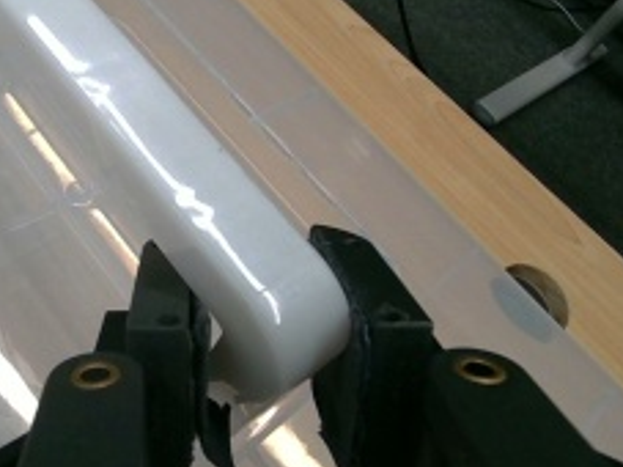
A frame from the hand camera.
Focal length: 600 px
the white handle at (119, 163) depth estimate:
84 mm
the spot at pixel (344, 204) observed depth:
387 mm
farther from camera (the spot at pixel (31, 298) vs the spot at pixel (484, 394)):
the spot at pixel (31, 298)
